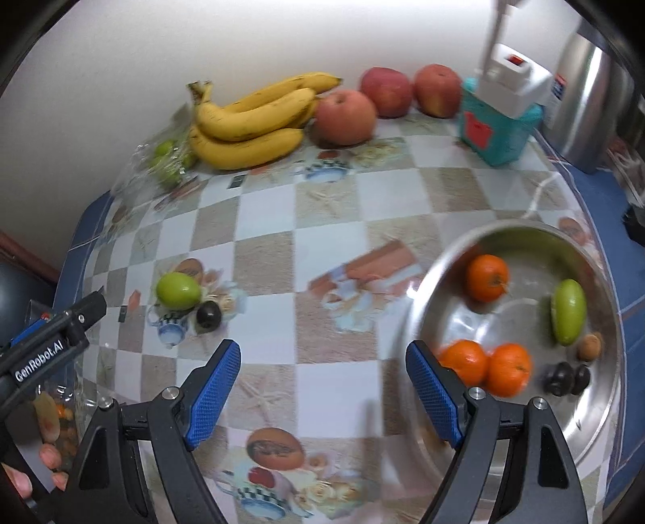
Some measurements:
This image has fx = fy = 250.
camera to pixel <260, 308> distance pls
I need it in cm. A rough figure will do. Don't use digits.
Answer: Twenty-one centimetres
Does pixel <294, 186> or pixel <189, 362> sit farther from the camera?
Answer: Pixel <294, 186>
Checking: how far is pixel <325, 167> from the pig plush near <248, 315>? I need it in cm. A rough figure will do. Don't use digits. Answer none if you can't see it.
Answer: none
